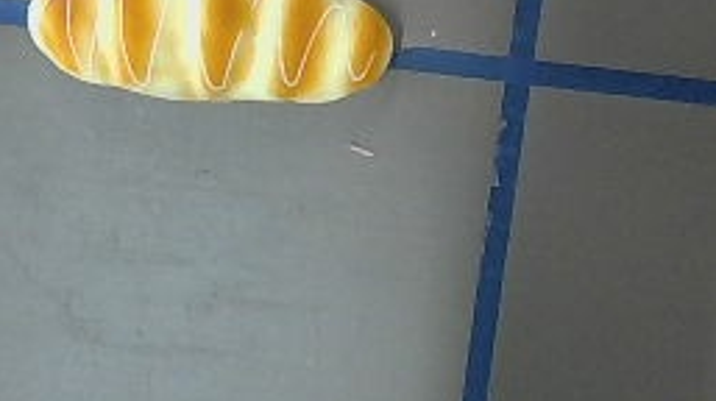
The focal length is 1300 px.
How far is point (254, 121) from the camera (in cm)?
50.4
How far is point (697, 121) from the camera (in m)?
0.499
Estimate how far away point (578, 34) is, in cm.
49.5
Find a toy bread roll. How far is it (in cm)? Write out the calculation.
Location: (199, 12)
Endpoints: (29, 13), (382, 20)
Span in pixels = √((382 − 29)² + (20 − 13)²) = 353 px
Physical span ≈ 12.9 cm
Depth = focal length × physical span / span in pixels = 1300 × 12.9 / 353 = 47.5 cm
